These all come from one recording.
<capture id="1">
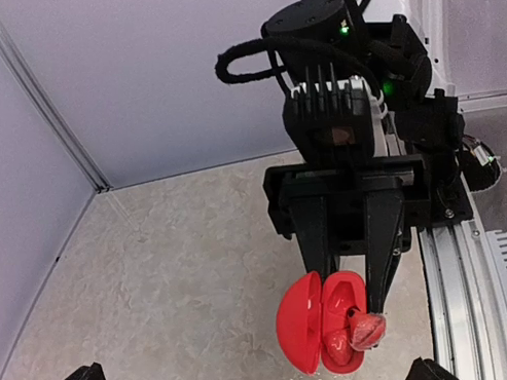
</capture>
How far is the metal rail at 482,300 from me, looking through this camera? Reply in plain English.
The depth of the metal rail at 482,300 is 34 centimeters.
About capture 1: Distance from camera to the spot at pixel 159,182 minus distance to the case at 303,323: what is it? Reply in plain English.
The depth gap between the case at 303,323 and the farther spot at pixel 159,182 is 64 centimeters.
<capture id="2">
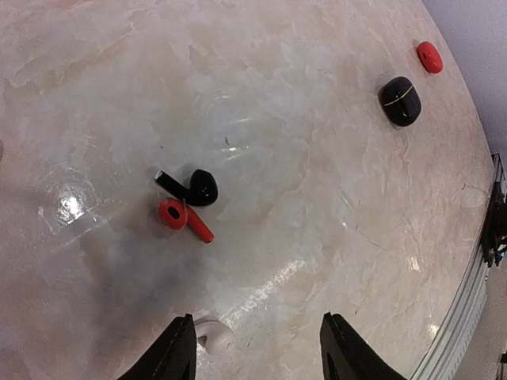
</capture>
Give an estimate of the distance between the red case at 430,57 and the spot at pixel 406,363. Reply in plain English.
The actual distance between the red case at 430,57 and the spot at pixel 406,363 is close to 38 centimeters.
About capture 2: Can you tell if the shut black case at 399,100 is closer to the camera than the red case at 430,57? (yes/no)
yes
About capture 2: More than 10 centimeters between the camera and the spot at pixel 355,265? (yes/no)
yes
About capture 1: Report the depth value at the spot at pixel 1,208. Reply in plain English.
From where the picture was taken, the spot at pixel 1,208 is about 63 centimeters away.
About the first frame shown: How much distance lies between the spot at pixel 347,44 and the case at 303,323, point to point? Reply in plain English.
Going straight from the spot at pixel 347,44 to the case at 303,323 covers 17 centimeters.
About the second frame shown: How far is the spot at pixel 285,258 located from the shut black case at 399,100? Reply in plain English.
From the spot at pixel 285,258 to the shut black case at 399,100 it is 18 centimeters.
